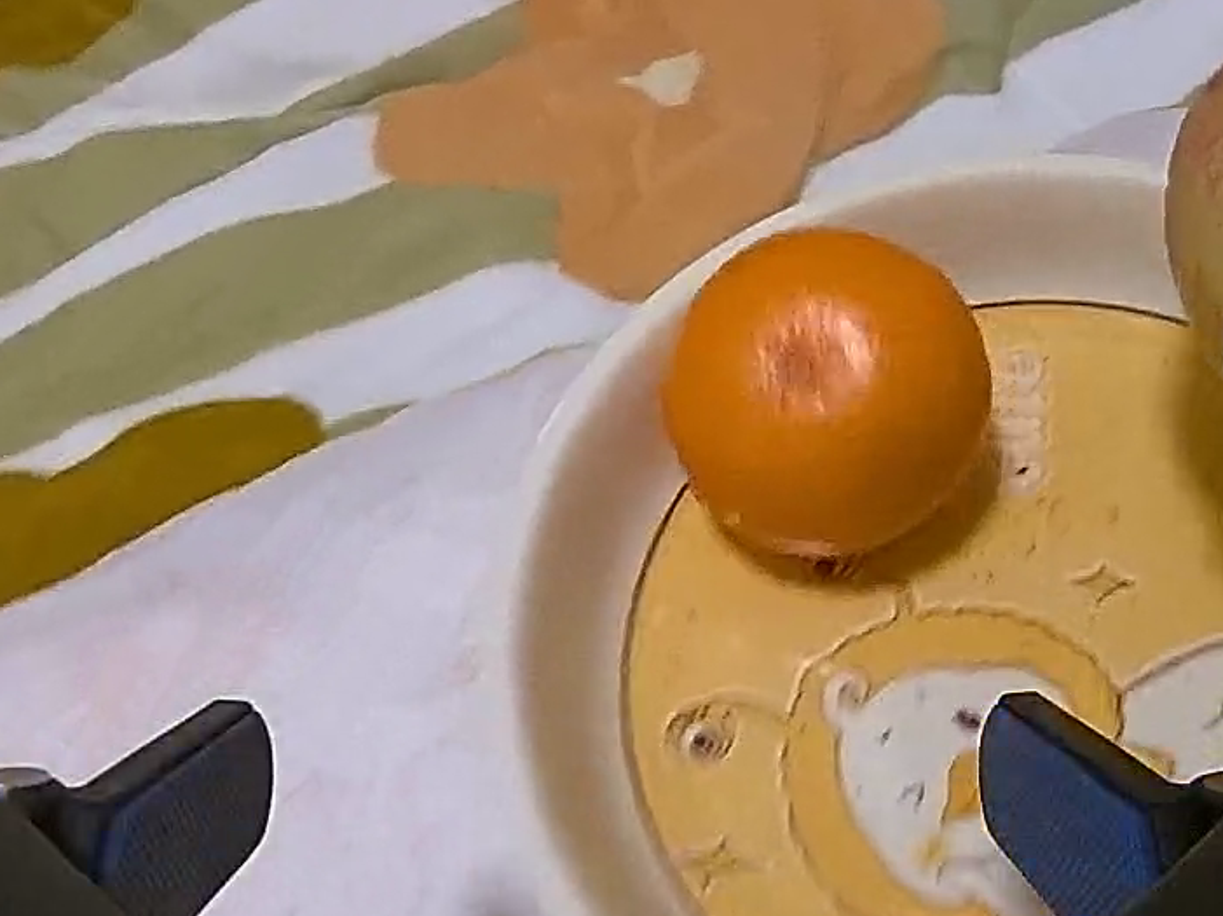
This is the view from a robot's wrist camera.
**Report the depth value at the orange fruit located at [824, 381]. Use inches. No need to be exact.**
approximately 9in

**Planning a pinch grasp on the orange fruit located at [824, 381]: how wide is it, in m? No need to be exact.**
approximately 0.06m

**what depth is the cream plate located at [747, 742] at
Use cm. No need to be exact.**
approximately 22cm

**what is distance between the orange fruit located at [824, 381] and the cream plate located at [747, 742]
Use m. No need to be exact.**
approximately 0.06m

